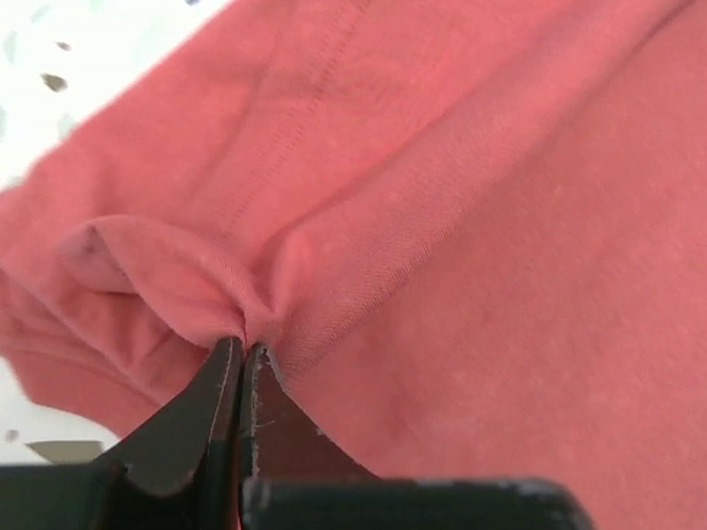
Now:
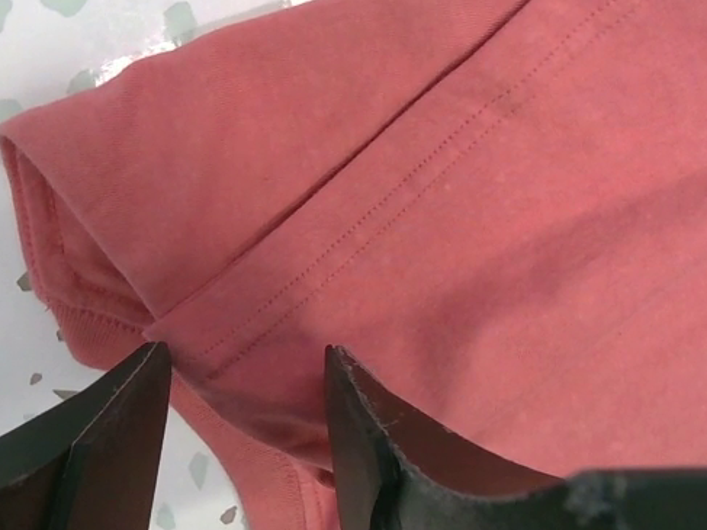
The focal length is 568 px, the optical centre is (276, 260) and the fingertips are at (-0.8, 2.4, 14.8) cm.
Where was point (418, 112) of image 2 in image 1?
[251, 123]
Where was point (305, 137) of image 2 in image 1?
[168, 170]
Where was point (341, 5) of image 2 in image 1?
[159, 72]
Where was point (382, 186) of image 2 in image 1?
[236, 185]
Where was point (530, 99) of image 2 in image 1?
[327, 76]
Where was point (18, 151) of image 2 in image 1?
out of view
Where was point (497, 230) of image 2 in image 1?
[341, 183]
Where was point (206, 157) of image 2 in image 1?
[98, 205]
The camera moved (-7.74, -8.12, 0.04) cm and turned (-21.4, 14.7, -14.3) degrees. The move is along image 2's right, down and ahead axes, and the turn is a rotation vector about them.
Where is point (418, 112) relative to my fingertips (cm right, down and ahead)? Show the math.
In image 1: (251, 123)
Lens distortion: small
With the camera's turn undone = (251, 123) rotated by (21.4, -14.7, 14.3) degrees = (155, -172)
Disparity in y = -172 - 112 = -284 px
Pixels from centre = -172 - 260 = -432 px
Depth = (focal length · move down - pixels from centre · move ahead) / disparity = (568 · (-8.12) - (-432) · 0.04) / (-284) = (-4612.16 - (-17.28)) / (-284) = -4594.88 / (-284) = 16.2 cm
Right of the camera = (x - centre x) · depth / focal length = (418 - 276) · 16.2 / 568 = 4.0 cm
Down from the camera = (y - centre y) · depth / focal length = (112 - 260) · 16.2 / 568 = -4.2 cm
Offset = (right, down, depth) - fingertips = (4.0, -4.2, 16.2) - (-0.8, 2.4, 14.8) = (4.8, -6.6, 1.4) cm
Between the fingers? no
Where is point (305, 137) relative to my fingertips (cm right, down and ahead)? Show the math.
In image 1: (168, 170)
Lens distortion: small
With the camera's turn undone = (168, 170) rotated by (21.4, -14.7, 14.3) degrees = (38, -147)
Disparity in y = -147 - 137 = -284 px
Pixels from centre = -147 - 260 = -407 px
Depth = (focal length · move down - pixels from centre · move ahead) / disparity = (568 · (-8.12) - (-407) · 0.04) / (-284) = (-4612.16 - (-16.28)) / (-284) = -4595.88 / (-284) = 16.2 cm
Right of the camera = (x - centre x) · depth / focal length = (305 - 276) · 16.2 / 568 = 0.8 cm
Down from the camera = (y - centre y) · depth / focal length = (137 - 260) · 16.2 / 568 = -3.5 cm
Offset = (right, down, depth) - fingertips = (0.8, -3.5, 16.2) - (-0.8, 2.4, 14.8) = (1.6, -5.9, 1.4) cm
Between the fingers? no
